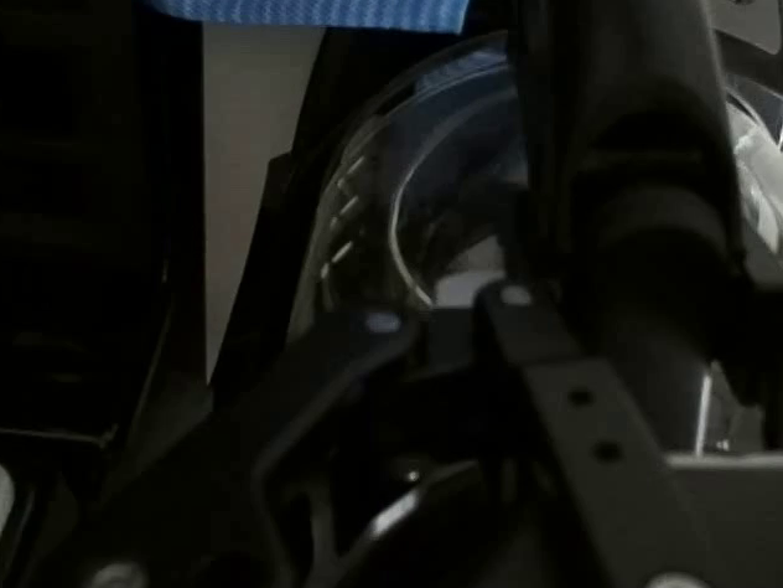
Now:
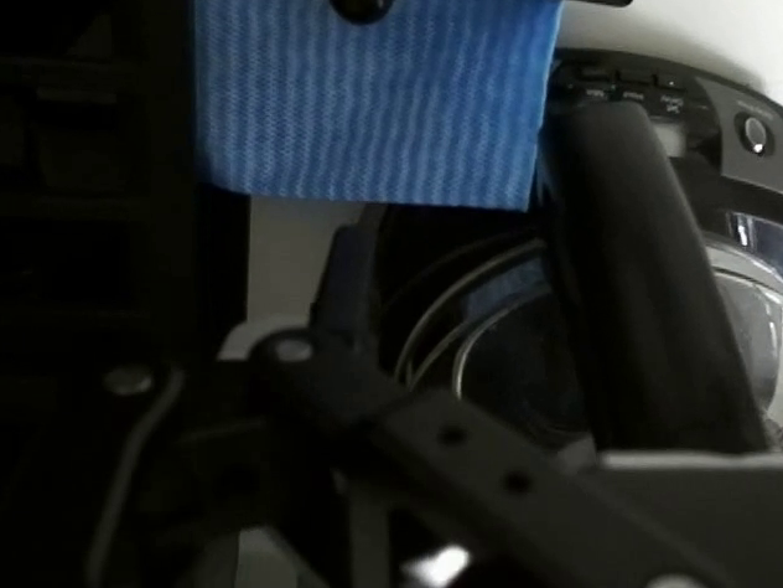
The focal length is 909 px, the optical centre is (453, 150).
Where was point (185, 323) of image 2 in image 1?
[129, 160]
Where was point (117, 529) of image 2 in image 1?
on the gripper
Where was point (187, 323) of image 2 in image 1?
[132, 160]
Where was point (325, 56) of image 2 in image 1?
out of view
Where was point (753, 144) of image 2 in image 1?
out of view
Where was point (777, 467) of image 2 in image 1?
on the gripper
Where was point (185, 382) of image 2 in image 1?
on the gripper
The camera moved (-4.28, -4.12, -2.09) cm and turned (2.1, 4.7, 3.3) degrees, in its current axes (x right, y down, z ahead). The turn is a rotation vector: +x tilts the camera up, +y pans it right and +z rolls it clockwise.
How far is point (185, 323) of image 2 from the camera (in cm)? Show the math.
Match in image 1: (129, 160)
Lens distortion: small
With the camera's turn undone = (129, 160) rotated by (-2.1, -4.7, -3.3) degrees = (44, 216)
Shift in x = 44 - 185 = -141 px
Pixels from centre = 44 - 453 = -409 px
Depth = (focal length × move right - pixels from centre × move ahead) / shift = (909 × (-4.28) - (-409) × (-2.09)) / (-141) = (-3890.52 - 854.81) / (-141) = -4745.33 / (-141) = 33.7 cm
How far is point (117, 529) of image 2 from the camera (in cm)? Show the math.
Match in image 1: it moves with the camera, so can't triangulate
Depth ≈ 8.4 cm
